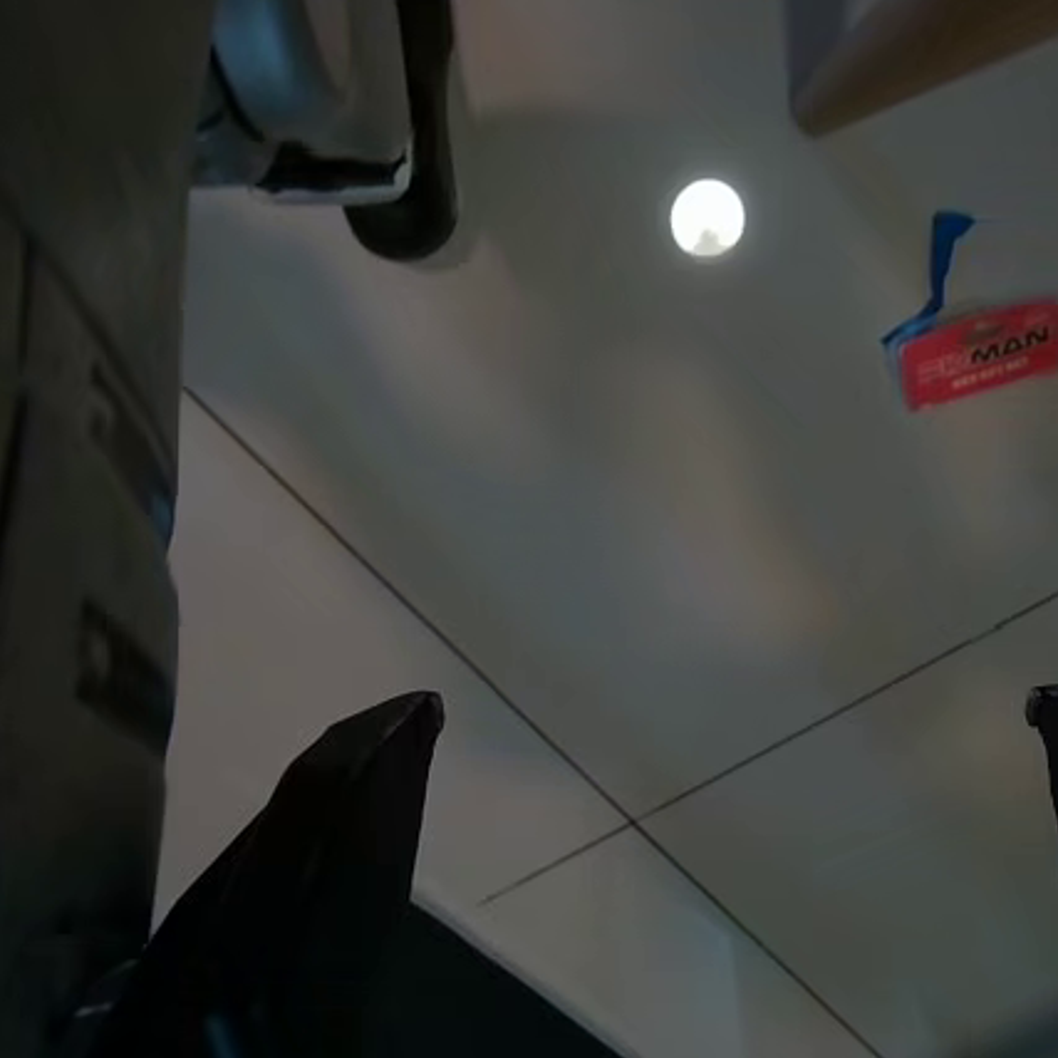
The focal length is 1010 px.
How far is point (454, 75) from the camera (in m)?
0.501
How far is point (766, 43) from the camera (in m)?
0.497
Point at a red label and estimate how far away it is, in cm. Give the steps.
Pixel: (977, 353)
Edge pixels: (974, 316), (992, 388)
Apparent size = √((992 - 974)² + (388 - 316)²) = 74 px
True size ≈ 4.4 cm
Depth = focal length · true size / apparent size = 1010 · 4.4 / 74 = 60.1 cm
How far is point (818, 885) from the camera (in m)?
0.793
